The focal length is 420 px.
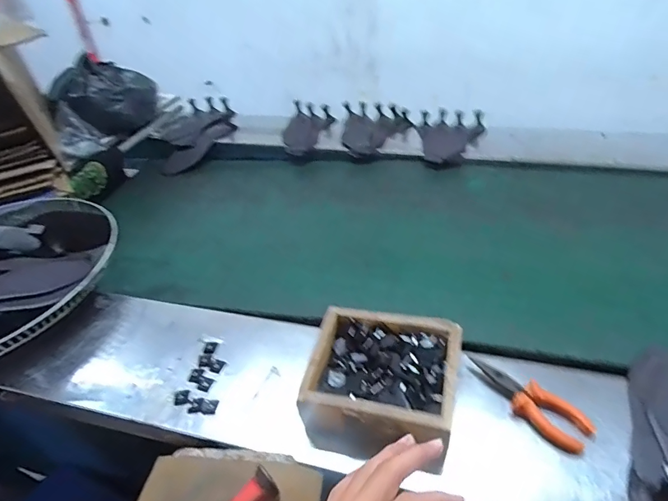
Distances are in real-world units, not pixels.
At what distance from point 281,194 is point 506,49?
1.76 metres

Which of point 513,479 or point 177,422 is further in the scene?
point 177,422

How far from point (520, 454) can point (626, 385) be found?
0.563 feet

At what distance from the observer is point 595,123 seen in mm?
2205

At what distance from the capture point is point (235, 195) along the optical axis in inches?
42.85

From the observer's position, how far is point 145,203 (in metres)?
1.07

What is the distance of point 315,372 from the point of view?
518mm

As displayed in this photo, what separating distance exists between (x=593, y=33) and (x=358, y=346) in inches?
91.28

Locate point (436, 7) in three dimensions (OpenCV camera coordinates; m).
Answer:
(0.507, -1.196, 2.035)

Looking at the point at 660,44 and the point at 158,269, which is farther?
the point at 660,44

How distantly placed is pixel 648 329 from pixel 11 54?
4.931ft

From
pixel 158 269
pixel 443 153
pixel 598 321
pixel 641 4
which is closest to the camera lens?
pixel 598 321

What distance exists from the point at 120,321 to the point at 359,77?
1.87 meters

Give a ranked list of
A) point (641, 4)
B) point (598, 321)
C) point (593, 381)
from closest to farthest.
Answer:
point (593, 381), point (598, 321), point (641, 4)

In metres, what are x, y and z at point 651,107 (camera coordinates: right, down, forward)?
(1.642, -0.740, 2.090)

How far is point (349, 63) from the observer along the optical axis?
213.7 cm

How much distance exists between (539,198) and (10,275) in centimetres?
102.3

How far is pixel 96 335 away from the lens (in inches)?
28.57

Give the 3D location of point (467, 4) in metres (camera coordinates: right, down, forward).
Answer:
(0.660, -1.215, 2.042)

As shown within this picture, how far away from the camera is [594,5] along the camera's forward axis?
2.02 m

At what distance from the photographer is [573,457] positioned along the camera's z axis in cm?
46.4

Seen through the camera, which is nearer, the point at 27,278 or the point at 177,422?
the point at 177,422

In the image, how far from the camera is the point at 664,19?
1944mm
